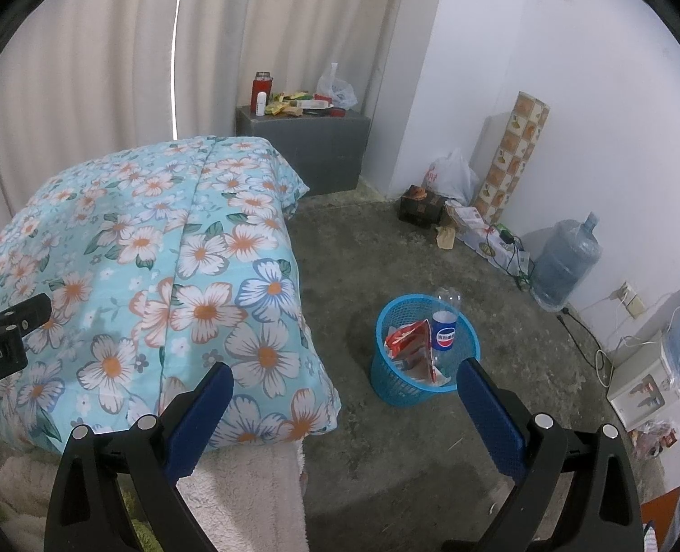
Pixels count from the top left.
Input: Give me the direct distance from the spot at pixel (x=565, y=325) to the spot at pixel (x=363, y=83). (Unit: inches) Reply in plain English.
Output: Measured in 3D, the distance from the spot at pixel (x=565, y=325) to the spot at pixel (x=363, y=83) is 64.0 inches.
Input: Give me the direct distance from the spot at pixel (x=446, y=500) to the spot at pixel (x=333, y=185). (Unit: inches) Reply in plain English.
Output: Measured in 3D, the distance from the spot at pixel (x=446, y=500) to the spot at pixel (x=333, y=185) is 53.2 inches.
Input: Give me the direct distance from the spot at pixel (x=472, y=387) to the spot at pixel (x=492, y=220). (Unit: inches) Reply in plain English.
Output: Measured in 3D, the distance from the spot at pixel (x=472, y=387) to the spot at pixel (x=492, y=220) is 57.8 inches.
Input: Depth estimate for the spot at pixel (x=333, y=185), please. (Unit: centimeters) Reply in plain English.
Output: From where the picture was taken, the spot at pixel (x=333, y=185) is about 133.7 centimeters away.
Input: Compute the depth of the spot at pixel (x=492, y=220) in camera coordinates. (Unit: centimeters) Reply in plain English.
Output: Seen from the camera, the spot at pixel (x=492, y=220) lies at a depth of 130.1 centimeters.
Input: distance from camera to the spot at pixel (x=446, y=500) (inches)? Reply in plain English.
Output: The spot at pixel (x=446, y=500) appears at a camera distance of 19.3 inches.
